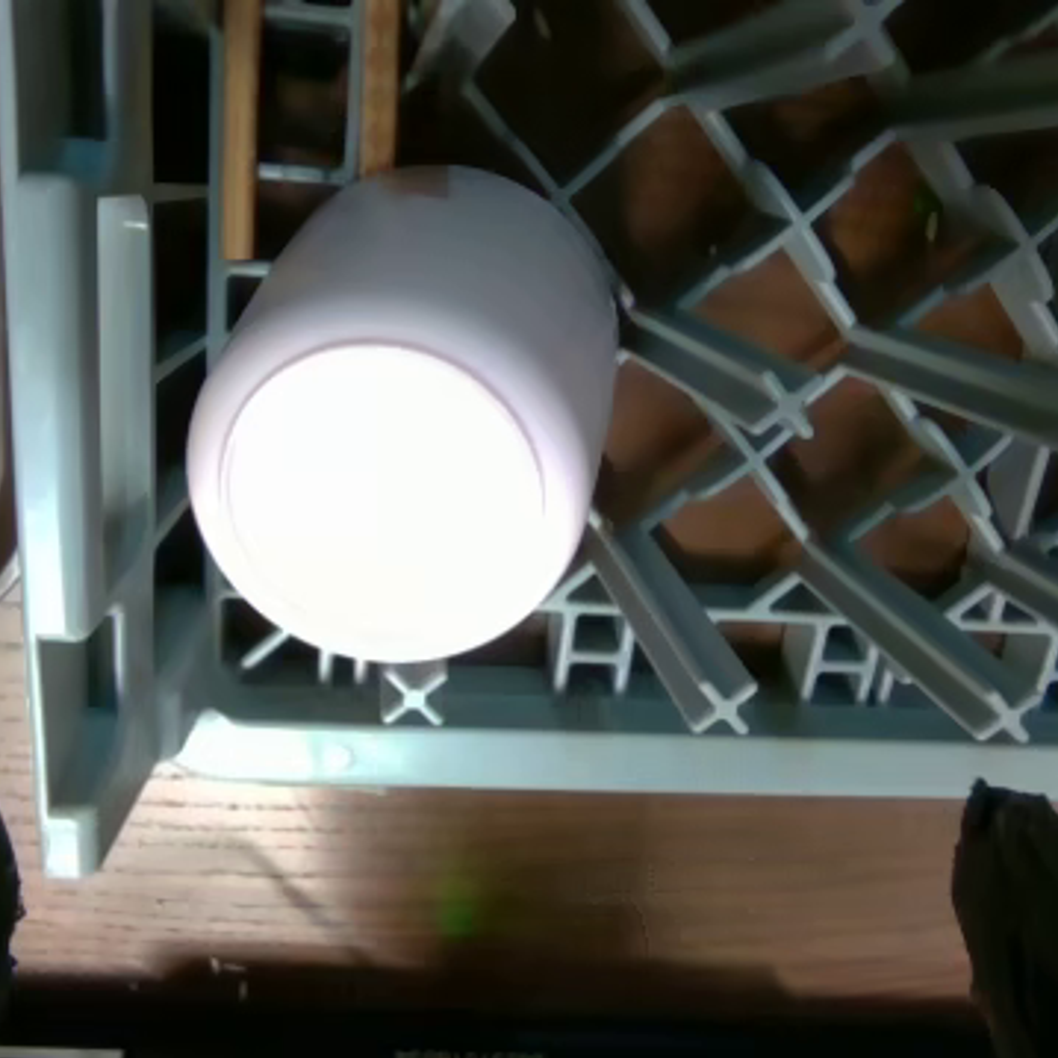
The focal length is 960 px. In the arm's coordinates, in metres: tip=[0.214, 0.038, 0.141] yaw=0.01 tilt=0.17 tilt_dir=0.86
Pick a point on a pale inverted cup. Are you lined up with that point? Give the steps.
Pale inverted cup: at (390, 417)
Going straight down, the gripper lands at: (427, 664)
Offset right in the picture ≈ -0.005 m
Offset up in the picture ≈ 0.037 m
Picture right, in the arm's axes = (cos(yaw), sin(yaw)) = (cos(0.01), sin(0.01)) = (1.000, 0.010)
Picture up, in the arm's axes = (-sin(yaw), cos(yaw)) = (-0.010, 1.000)
Move = offset right × picture right + offset up × picture up = -0.005 × (1.000, 0.010) + 0.037 × (-0.010, 1.000) = (-0.005, 0.037) m
Target = tip + move = (0.214, 0.038) + (-0.005, 0.037) = (0.209, 0.075) m
Distance to move = √((-0.005)² + 0.037²) = 0.037 m
Lined up (within 0.02 m)? 0.037 ≥ 0.02, so no
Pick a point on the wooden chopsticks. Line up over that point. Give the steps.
Wooden chopsticks: at (240, 122)
Going straight down, the gripper lands at: (427, 664)
Offset right in the picture ≈ -0.031 m
Offset up in the picture ≈ 0.081 m
Picture right, in the arm's axes = (cos(yaw), sin(yaw)) = (cos(0.01), sin(0.01)) = (1.000, 0.010)
Picture up, in the arm's axes = (-sin(yaw), cos(yaw)) = (-0.010, 1.000)
Move = offset right × picture right + offset up × picture up = -0.031 × (1.000, 0.010) + 0.081 × (-0.010, 1.000) = (-0.032, 0.081) m
Target = tip + move = (0.214, 0.038) + (-0.032, 0.081) = (0.182, 0.119) m
Distance to move = √((-0.032)² + 0.081²) = 0.087 m
Lined up already (within 0.02 m)? 0.087 ≥ 0.02, so no
